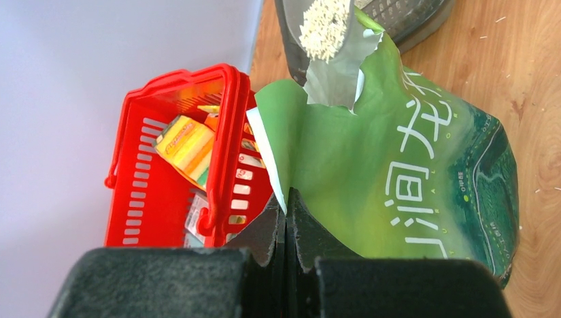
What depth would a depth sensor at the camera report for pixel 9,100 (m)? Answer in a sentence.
The estimated depth of pixel 9,100 from the camera is 0.430 m.
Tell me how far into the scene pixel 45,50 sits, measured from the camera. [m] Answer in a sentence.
Pixel 45,50 sits 0.449 m from the camera.
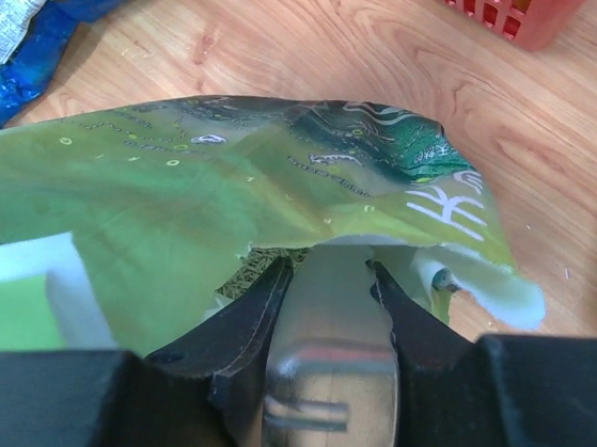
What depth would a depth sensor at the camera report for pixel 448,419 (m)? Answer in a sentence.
The estimated depth of pixel 448,419 from the camera is 0.048 m.
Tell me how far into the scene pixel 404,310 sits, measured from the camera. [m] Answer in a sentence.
Pixel 404,310 sits 0.098 m from the camera.
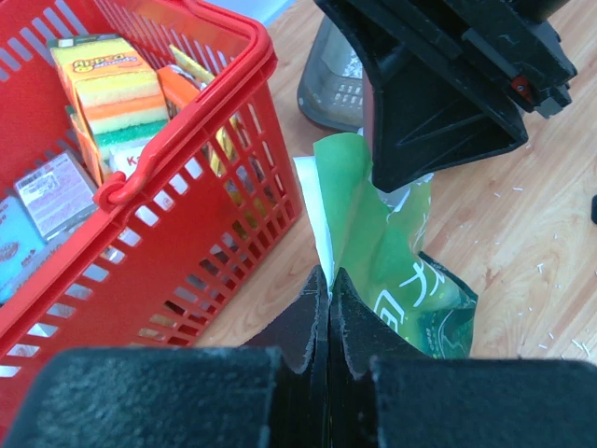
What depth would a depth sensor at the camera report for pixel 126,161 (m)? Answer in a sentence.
The estimated depth of pixel 126,161 from the camera is 0.345 m.
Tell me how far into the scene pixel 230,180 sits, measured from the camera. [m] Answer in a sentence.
Pixel 230,180 sits 0.344 m from the camera.
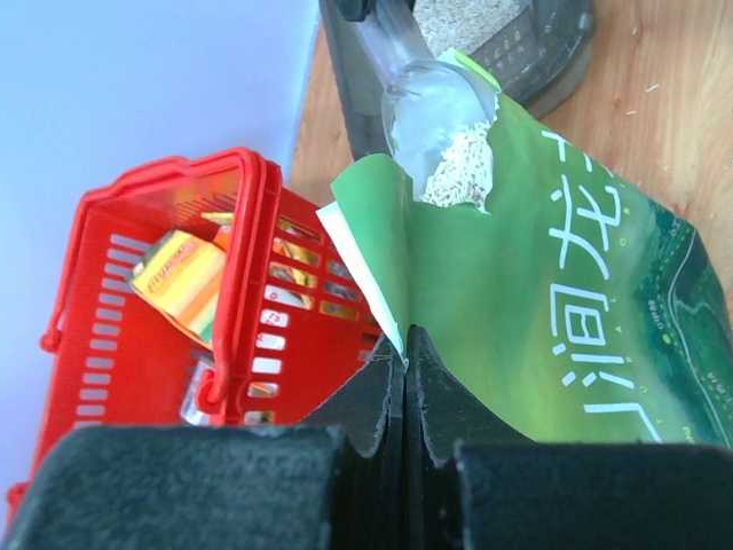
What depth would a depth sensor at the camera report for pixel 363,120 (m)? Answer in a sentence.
The estimated depth of pixel 363,120 from the camera is 0.490 m.
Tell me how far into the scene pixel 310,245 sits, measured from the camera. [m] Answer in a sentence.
Pixel 310,245 sits 0.347 m from the camera.
